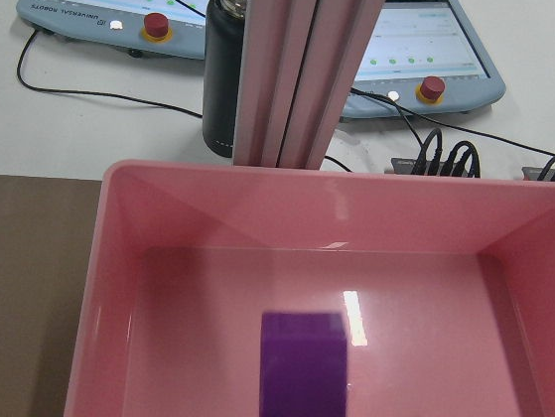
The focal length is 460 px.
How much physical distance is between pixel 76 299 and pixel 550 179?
0.534 metres

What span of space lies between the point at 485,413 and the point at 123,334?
0.262 m

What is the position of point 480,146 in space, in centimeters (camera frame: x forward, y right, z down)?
(60.9, 27.0, -8.3)

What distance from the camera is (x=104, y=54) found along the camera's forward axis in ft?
1.958

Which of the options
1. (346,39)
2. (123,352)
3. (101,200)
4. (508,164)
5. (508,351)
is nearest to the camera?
(346,39)

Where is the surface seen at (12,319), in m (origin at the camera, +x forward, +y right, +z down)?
(0.320, -0.181, 0.076)

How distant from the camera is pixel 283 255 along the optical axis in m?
0.369

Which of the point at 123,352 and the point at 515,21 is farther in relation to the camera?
the point at 515,21

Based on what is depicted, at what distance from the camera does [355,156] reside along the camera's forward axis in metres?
0.571

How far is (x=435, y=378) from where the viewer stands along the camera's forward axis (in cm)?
33.7

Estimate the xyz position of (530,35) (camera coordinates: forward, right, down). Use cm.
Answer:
(74.9, 41.7, -28.5)

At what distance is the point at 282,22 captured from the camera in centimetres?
22.2

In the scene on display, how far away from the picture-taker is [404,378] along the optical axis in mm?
334

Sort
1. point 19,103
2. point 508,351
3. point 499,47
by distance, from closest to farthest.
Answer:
point 508,351, point 19,103, point 499,47

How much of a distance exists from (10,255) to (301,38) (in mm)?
264

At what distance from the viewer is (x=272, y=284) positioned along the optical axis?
0.356 metres

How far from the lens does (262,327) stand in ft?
1.108

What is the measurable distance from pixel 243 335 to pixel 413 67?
45.6 centimetres

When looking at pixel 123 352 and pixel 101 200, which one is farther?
pixel 123 352

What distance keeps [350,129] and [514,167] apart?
22.4 centimetres

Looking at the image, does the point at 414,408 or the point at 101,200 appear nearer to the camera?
the point at 101,200

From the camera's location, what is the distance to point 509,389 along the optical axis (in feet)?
1.119

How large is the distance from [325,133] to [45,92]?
0.410 m
